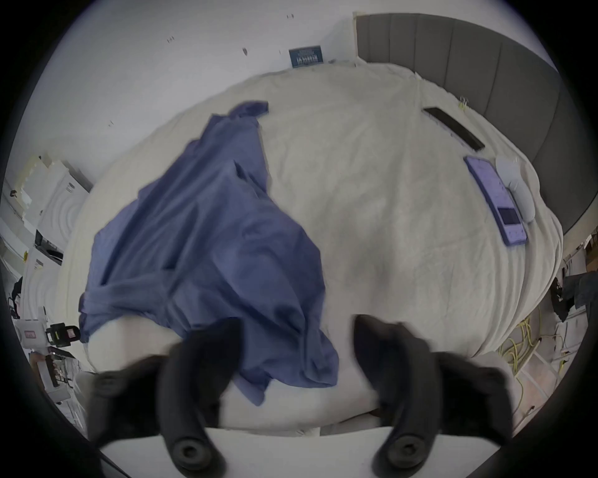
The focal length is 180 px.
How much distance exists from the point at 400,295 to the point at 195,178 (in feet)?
1.240

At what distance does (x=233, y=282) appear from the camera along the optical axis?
0.585ft

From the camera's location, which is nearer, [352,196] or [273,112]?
[352,196]

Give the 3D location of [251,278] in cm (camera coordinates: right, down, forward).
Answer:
(-5.1, 4.1, 17.9)

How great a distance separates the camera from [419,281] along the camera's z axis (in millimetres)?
139

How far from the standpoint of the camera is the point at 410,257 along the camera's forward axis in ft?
0.491

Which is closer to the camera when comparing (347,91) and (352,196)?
(352,196)

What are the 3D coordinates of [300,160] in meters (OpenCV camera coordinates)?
(0.002, -0.109, 0.229)

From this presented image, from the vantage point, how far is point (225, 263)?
0.610 feet

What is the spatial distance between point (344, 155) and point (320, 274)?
0.161 metres

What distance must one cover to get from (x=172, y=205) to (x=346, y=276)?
31.1cm

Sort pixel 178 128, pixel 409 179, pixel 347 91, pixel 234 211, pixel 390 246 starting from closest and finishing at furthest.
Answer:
pixel 390 246, pixel 409 179, pixel 234 211, pixel 347 91, pixel 178 128

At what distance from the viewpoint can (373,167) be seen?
7.98 inches

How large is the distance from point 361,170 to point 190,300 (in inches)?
10.37

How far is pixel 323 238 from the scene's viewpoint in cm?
17.5

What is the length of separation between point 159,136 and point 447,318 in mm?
959

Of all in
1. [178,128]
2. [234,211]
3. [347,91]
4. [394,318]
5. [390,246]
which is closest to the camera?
[394,318]

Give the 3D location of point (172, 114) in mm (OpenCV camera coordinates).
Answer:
(-754, -746, 697)

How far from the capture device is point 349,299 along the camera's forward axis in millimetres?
147

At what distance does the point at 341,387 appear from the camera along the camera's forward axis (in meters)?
0.116

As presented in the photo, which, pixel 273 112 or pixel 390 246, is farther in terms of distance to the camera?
pixel 273 112

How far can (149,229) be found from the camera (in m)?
0.229

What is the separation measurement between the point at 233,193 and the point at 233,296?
143 millimetres
